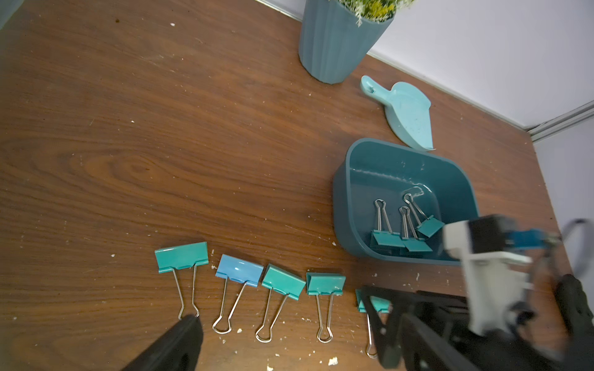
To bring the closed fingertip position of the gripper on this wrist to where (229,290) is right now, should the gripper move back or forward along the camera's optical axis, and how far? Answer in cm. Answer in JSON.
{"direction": "forward", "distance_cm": 15.6}

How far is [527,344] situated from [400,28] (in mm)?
553

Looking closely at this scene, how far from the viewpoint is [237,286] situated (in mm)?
256

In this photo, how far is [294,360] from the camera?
0.831ft

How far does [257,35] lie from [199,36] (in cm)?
10.3

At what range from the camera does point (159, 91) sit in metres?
0.295

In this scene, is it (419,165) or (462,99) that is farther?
(462,99)

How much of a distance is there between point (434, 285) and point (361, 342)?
0.540 ft

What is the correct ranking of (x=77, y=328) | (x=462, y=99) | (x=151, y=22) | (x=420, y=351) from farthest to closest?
(x=462, y=99) > (x=151, y=22) > (x=77, y=328) > (x=420, y=351)

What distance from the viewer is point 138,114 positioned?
0.906 ft

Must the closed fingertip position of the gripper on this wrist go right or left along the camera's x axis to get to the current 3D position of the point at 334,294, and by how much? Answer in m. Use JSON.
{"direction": "right", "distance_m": 0.051}

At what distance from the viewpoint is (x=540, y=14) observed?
1.362 feet

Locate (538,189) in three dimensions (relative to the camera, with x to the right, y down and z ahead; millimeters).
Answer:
(671, -20, 576)

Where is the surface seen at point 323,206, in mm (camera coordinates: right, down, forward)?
(41, 15, 327)

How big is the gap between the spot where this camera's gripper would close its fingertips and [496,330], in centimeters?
17.9

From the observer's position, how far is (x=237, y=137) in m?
0.314

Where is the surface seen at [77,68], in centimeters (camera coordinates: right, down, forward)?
(-28.3, -15.6, 26.8)

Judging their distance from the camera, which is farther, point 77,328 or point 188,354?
point 77,328

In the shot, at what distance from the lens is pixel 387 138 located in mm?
418

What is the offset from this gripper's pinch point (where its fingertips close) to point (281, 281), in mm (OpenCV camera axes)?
(-20, 50, 169)

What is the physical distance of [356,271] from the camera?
31.4 cm

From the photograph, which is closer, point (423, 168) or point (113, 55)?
point (113, 55)

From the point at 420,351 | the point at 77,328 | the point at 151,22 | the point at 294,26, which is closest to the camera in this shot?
the point at 420,351

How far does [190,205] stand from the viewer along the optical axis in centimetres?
26.5

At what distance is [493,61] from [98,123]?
78.9 cm

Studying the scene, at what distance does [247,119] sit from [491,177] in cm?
59.0

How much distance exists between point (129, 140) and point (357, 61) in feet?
1.204
